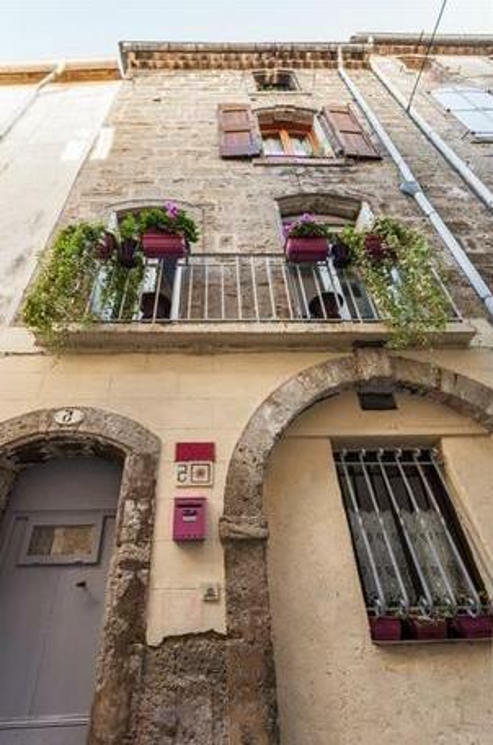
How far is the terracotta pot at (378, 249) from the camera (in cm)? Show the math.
Edge pixels: (366, 233), (395, 261)
Physical size ~ 42.1 cm
Apparent size = sqrt((395 - 366)**2 + (261 - 233)**2) = 40 px
Focal length ~ 480 px
Distance from the camera = focal length * physical size / apparent size = 480 * 42.1 / 40 = 505.2 cm
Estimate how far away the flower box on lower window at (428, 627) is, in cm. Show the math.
Edge pixels: (410, 628), (447, 629)
Physical size ~ 25.4 cm
Apparent size = sqrt((447 - 410)**2 + (629 - 628)**2) = 37 px
Distance from the camera = focal length * physical size / apparent size = 480 * 25.4 / 37 = 329.5 cm
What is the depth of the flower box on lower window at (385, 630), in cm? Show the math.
Edge pixels: (369, 627), (401, 627)
Physical size ~ 22.2 cm
Apparent size = 401 - 369 = 32 px
Distance from the camera = focal length * physical size / apparent size = 480 * 22.2 / 32 = 333.0 cm
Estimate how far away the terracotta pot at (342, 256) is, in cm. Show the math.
Edge pixels: (340, 240), (340, 269)
Physical size ~ 31.8 cm
Apparent size = 269 - 240 = 29 px
Distance from the camera = focal length * physical size / apparent size = 480 * 31.8 / 29 = 526.3 cm
